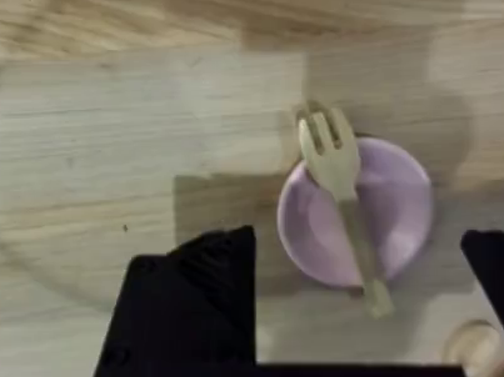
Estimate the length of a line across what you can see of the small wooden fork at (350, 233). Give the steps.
Real size ≈ 10.9 cm
Endpoints: (319, 108), (370, 310)
Size in the image = √((370 − 319)² + (310 − 108)²) = 208 px
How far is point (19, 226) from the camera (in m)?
0.238
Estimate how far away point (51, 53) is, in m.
0.212
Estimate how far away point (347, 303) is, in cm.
25.6
